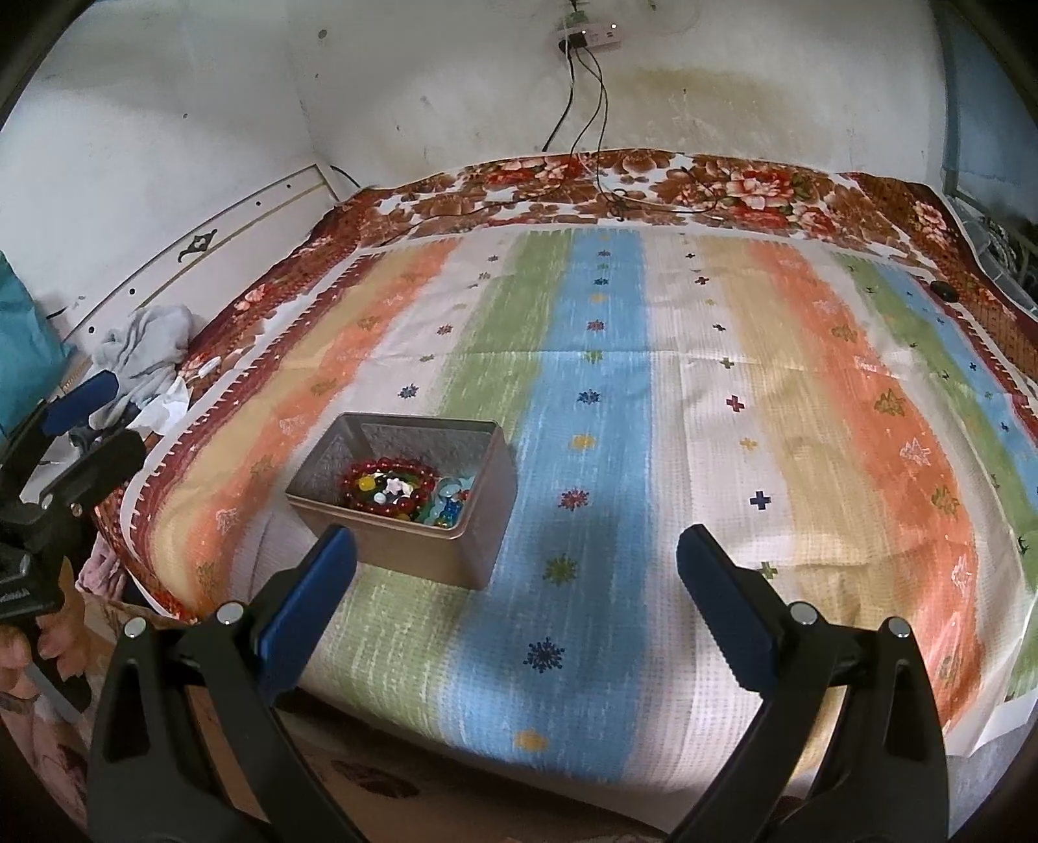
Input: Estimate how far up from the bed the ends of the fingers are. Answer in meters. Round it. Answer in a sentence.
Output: The tips are 0.13 m up.
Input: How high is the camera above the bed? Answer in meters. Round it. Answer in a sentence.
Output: It's 0.25 m up.
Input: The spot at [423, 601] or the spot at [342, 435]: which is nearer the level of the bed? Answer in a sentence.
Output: It's the spot at [423, 601].
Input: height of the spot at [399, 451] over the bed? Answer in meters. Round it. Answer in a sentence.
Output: It's 0.02 m up.
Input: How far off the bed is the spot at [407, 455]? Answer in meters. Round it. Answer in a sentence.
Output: It's 0.02 m up.
